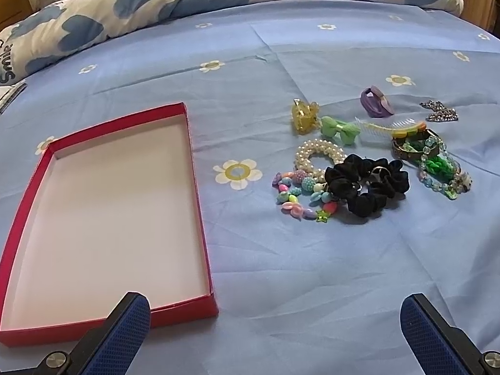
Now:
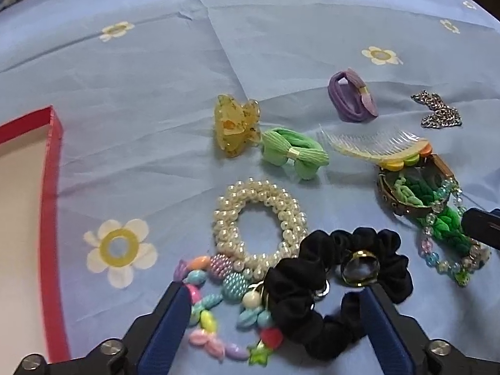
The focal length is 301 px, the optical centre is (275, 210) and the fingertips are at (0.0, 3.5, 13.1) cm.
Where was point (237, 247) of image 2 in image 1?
[309, 167]
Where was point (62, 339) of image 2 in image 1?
[199, 215]
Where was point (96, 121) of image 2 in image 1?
[212, 116]
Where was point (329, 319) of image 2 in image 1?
[361, 193]
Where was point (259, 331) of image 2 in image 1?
[322, 204]
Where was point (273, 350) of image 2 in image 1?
[331, 214]
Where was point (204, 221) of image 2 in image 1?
[289, 160]
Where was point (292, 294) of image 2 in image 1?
[339, 177]
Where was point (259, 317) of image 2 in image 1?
[322, 195]
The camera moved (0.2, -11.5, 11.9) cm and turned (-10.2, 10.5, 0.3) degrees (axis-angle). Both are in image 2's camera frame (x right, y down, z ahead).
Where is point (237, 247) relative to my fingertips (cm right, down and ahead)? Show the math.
In image 1: (309, 167)
Lens distortion: small
With the camera's turn undone = (309, 167) rotated by (10.2, -10.5, -0.3) degrees = (253, 110)
Parallax in y = 110 - 247 = -137 px
Pixels from centre = 110 - 210 = -100 px
Depth = (focal length * move down - pixels from centre * move ahead) / parallax = (301 * (-11.5) - (-100) * 11.9) / (-137) = (-3461.5 - (-1190)) / (-137) = -2271.5 / (-137) = 16.6 cm
Right of the camera = (x - centre x) * depth / focal length = (237 - 275) * 16.6 / 301 = -2.1 cm
Down from the camera = (y - centre y) * depth / focal length = (247 - 210) * 16.6 / 301 = 2.0 cm
Offset = (right, down, depth) - fingertips = (-2.1, 2.0, 16.6) - (0.0, 3.5, 13.1) = (-2.1, -1.5, 3.5) cm
Between the fingers? no
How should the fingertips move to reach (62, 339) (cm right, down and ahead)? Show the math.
In image 1: (199, 215)
Lens distortion: too large to triangulate
Estimated depth: about 12.3 cm
Right of the camera: about -11.6 cm
Down from the camera: about 7.1 cm
Offset = (right, down, depth) - fingertips = (-11.6, 7.1, 12.3) - (0.0, 3.5, 13.1) = (-11.6, 3.6, -0.8) cm
Between the fingers? no
